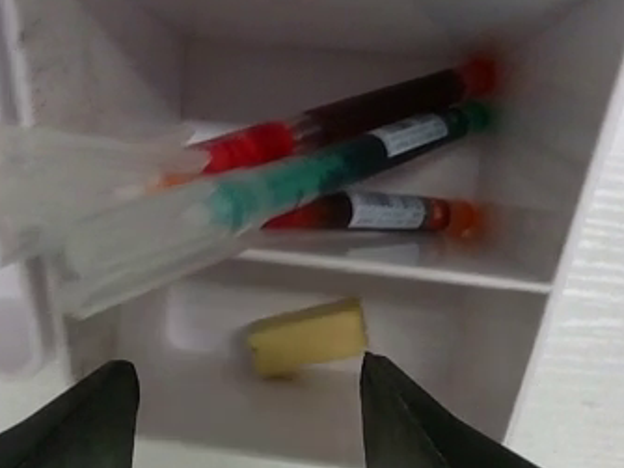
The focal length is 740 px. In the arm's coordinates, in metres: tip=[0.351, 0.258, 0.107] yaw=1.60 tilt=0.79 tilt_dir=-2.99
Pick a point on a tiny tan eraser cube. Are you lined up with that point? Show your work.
Tiny tan eraser cube: pixel (293, 340)
Spot straight below the gripper: (286, 322)
Gap right in the image: about 0.002 m
Gap up in the image: about -0.006 m
Image right, in the arm's axes = (cos(yaw), sin(yaw)) = (cos(1.60), sin(1.60)) = (-0.029, 1.000)
Image up, in the arm's axes = (-sin(yaw), cos(yaw)) = (-1.000, -0.029)
Move = gap right * image right + gap up * image up = 0.002 * (-0.029, 1.000) + (-0.006) * (-1.000, -0.029) = (0.006, 0.002) m
Goal = tip + move = (0.351, 0.258) + (0.006, 0.002) = (0.357, 0.260) m
Distance to move = sqrt(0.006^2 + 0.002^2) = 0.006 m
Lined up (within 0.02 m)? 0.006 < 0.02, so yes
